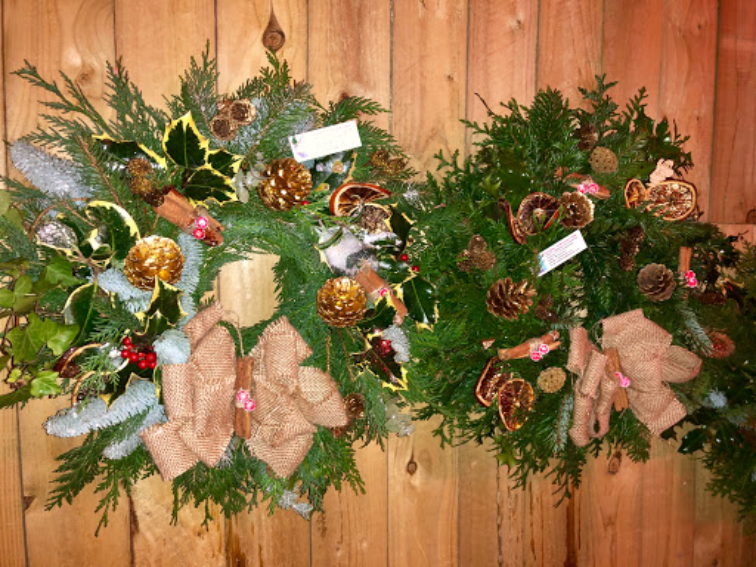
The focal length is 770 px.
(1) Quick question, how long is the white paper tag located at (325,141)?
Solution: 7.4 centimetres
(2) Before I go further, how long is the green holly leaf located at (127,151)?
Solution: 7.3 centimetres
(3) Can u tell how long the dried citrus ring located at (355,197) is
Solution: 6.2 centimetres
